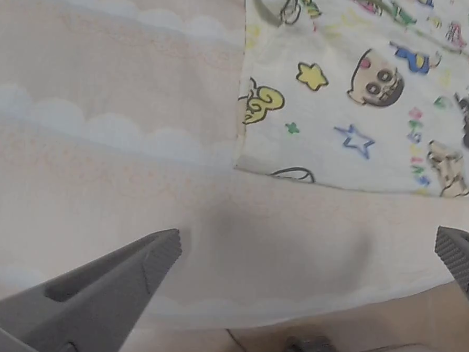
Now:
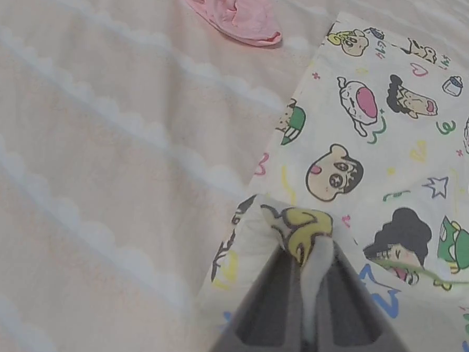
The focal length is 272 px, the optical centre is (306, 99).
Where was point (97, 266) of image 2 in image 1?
[122, 27]
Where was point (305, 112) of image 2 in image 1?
out of view
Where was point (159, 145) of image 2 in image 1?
out of view
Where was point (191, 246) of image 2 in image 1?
[210, 3]
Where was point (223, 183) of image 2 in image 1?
out of view
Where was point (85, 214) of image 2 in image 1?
out of view
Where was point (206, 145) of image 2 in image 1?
out of view
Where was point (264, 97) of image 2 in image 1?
out of view
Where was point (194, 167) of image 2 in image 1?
out of view
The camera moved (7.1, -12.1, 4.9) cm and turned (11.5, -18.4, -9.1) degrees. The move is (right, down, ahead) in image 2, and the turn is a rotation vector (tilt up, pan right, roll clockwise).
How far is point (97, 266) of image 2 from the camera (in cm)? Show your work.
Match in image 1: (122, 27)
Lens distortion: too large to triangulate
Depth: about 11.9 cm
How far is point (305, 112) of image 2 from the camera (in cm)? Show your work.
Match in image 1: out of view, so can't triangulate
Depth: about 21.9 cm
